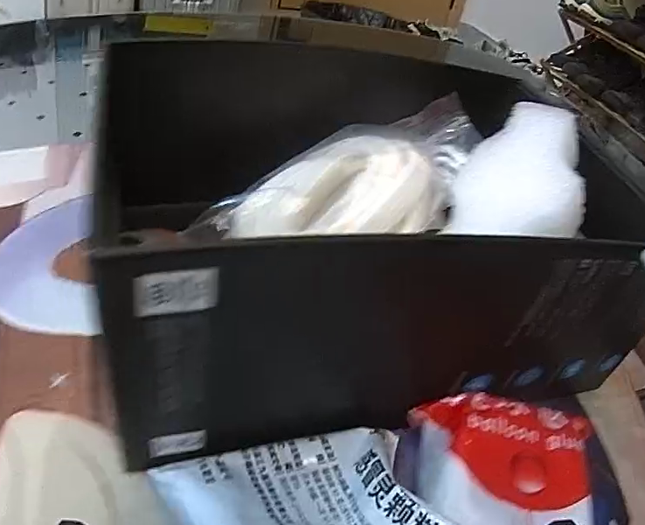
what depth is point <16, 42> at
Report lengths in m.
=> about 0.376 meters
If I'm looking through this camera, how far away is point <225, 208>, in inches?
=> about 7.3 inches
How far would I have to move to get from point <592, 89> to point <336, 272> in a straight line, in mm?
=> about 1689 millimeters
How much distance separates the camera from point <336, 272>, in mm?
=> about 101 millimeters
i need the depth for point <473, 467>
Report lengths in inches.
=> about 4.8 inches
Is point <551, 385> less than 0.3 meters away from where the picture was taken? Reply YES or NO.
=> YES
